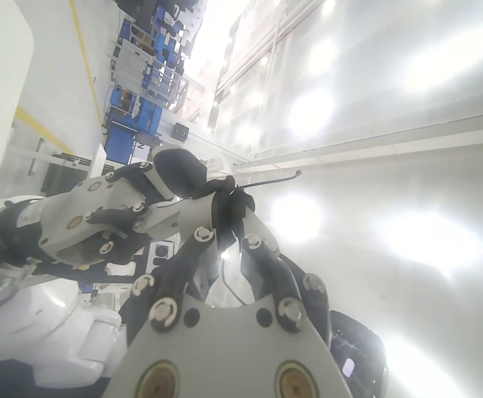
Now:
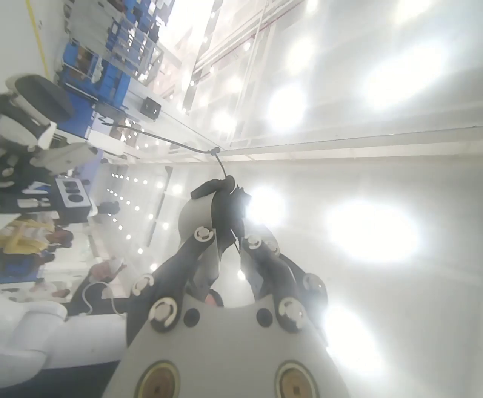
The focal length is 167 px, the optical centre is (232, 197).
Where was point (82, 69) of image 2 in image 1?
[124, 108]
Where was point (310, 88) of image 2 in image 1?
[335, 88]
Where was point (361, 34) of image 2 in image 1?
[388, 23]
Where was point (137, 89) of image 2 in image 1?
[168, 117]
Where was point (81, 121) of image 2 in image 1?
[125, 151]
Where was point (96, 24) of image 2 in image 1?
[134, 70]
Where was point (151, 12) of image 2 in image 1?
[176, 50]
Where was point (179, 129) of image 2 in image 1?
[206, 147]
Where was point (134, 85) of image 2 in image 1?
[165, 114]
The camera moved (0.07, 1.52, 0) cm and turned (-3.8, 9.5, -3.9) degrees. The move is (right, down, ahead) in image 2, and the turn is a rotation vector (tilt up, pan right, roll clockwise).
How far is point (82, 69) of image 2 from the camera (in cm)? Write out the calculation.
Same point in image 1: (124, 108)
Lens distortion: small
With the camera's turn undone = (124, 108) rotated by (3.8, -9.5, 3.9) degrees = (82, 70)
Shift in y = 70 − 69 = 1 px, too small to triangulate
Estimated depth ≈ 449.1 cm
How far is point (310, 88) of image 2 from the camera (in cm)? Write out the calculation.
Same point in image 1: (335, 88)
Lens distortion: small
With the camera's turn undone = (335, 88) rotated by (3.8, -9.5, 3.9) degrees = (310, 88)
Shift in x = 310 − 310 = 0 px, too small to triangulate
Estimated depth ≈ 583.5 cm
